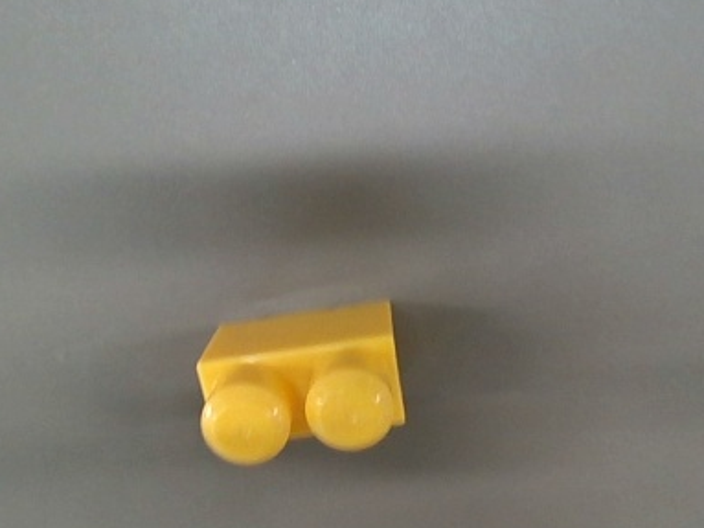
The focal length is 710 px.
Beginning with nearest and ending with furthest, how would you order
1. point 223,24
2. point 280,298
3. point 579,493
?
point 223,24 → point 280,298 → point 579,493

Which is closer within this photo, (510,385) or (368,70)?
(368,70)

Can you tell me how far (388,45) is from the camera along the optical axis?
9.10 inches

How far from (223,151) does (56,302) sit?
0.271 ft

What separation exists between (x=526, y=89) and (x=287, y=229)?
3.64 inches

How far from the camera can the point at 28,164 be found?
0.243 m

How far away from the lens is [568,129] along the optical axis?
9.37 inches

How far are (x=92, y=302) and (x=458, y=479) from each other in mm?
153

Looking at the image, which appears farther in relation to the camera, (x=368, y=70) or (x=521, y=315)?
(x=521, y=315)

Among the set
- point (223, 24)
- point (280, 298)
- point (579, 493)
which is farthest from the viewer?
point (579, 493)

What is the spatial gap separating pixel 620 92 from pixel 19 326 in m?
0.224

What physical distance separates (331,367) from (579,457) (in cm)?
11.5

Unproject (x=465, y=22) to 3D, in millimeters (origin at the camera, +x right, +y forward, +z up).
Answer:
(36, 229, 77)

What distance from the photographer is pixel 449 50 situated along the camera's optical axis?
0.759 feet

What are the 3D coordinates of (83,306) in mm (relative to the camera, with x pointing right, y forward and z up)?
(-96, 257, -15)

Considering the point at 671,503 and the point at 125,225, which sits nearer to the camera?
the point at 125,225

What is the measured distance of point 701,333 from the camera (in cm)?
25.8

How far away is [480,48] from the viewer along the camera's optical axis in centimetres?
23.1

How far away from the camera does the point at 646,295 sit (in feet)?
0.832

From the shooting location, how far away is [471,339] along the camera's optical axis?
0.259m

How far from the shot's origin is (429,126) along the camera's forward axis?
0.238m

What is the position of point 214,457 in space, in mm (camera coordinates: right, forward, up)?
(-53, 274, -75)
